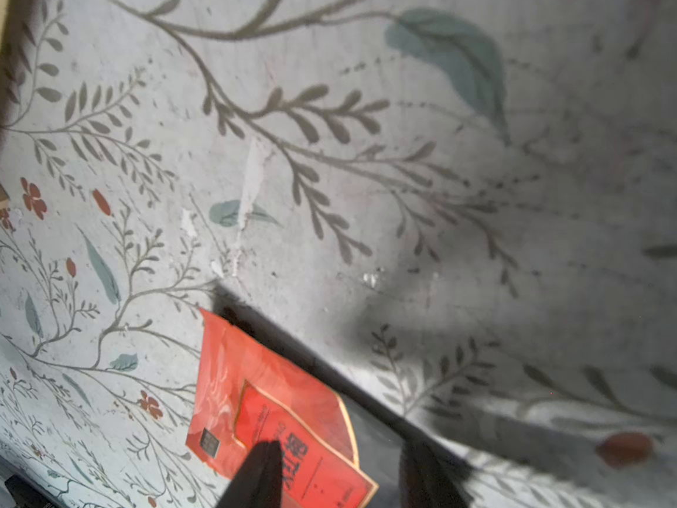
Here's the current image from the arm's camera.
(1) How far into the scene is point x=518, y=259, counting from the camera?
Solution: roughly 0.075 m
(2) How far into the scene is point x=235, y=484, counting from the camera?
Solution: roughly 0.079 m
(3) How far into the scene is point x=499, y=190, counting from the camera?
Solution: roughly 0.072 m
(4) How far into the scene is point x=560, y=231, counting from the camera?
Solution: roughly 0.070 m
(5) How far into the scene is point x=329, y=181, counting from the camera?
Solution: roughly 0.089 m
(6) How far into the scene is point x=451, y=156, counting from the camera?
Solution: roughly 0.073 m
(7) Let me know whether point x=486, y=27 is farther from the camera than 0.046 m.
Solution: yes
